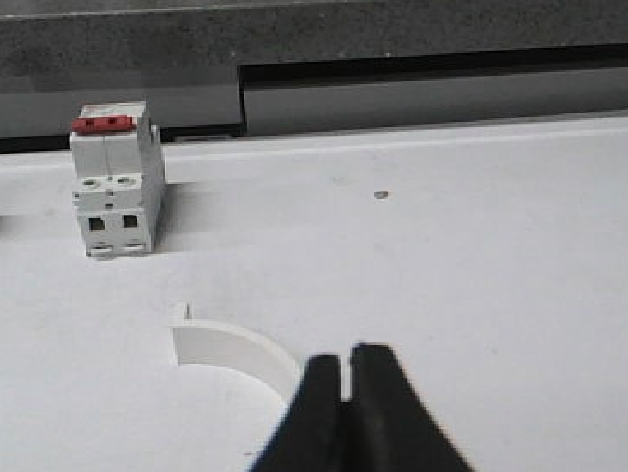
(1) i need the depth for pixel x=467, y=115
Give it in millimeters. Leave out the unit.
Solution: 583
(2) Let me check the distance from pixel x=361, y=333 to pixel x=467, y=115. Give it in millimeters. Leave out the unit.
Solution: 239
(3) How much more distant from the viewpoint is pixel x=117, y=14 than pixel x=361, y=333? Give it in millimeters. Leave out the unit.
Solution: 119
(4) how far away is pixel x=100, y=309 from the camera in this shot
Give it in millimeters. Leave out the unit.
Solution: 430
